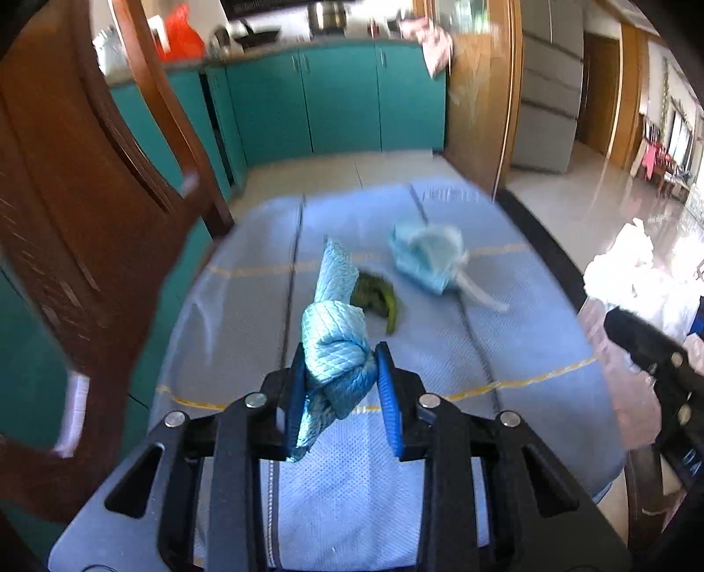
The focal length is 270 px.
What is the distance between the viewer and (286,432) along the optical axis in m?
0.068

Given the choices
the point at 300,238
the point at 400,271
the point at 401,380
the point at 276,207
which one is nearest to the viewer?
the point at 401,380

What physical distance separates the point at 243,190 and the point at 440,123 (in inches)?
49.51

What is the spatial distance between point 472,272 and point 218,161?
1.243m

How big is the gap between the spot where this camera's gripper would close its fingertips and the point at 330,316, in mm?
31

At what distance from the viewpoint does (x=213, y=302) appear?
0.840 ft

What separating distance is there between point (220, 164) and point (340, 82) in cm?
79.4

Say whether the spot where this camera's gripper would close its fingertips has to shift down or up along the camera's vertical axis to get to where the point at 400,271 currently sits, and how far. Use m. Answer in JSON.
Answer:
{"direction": "up", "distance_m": 0.047}

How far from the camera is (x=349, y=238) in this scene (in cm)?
31.1

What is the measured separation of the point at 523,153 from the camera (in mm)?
1351

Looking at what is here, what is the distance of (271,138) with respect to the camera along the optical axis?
141.0 centimetres

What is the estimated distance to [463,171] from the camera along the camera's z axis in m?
1.346

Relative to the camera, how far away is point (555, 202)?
118.5 cm

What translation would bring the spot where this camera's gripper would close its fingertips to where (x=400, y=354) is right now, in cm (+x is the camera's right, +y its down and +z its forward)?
(4.6, 2.0, 7.2)

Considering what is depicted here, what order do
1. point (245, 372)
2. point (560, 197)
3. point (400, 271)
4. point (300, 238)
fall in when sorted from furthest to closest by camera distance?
point (560, 197) > point (300, 238) > point (400, 271) > point (245, 372)

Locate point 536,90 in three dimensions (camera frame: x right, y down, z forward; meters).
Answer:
(1.206, -1.195, 1.014)

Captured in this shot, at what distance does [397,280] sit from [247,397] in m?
0.204

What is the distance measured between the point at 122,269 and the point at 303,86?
4.950 ft

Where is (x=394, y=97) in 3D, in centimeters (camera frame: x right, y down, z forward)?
(30.1, -107.6, 127.2)

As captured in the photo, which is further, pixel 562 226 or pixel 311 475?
pixel 562 226

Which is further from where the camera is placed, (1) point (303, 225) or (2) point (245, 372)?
(1) point (303, 225)

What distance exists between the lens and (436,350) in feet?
0.657

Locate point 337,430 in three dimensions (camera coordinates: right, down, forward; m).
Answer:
(-0.003, 0.100, 0.166)

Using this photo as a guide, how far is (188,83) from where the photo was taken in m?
0.729

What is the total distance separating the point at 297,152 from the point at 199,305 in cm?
149.9

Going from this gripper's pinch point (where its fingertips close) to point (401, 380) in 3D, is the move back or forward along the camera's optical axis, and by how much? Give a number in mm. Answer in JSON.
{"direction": "back", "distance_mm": 41}

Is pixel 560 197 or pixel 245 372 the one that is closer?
pixel 245 372
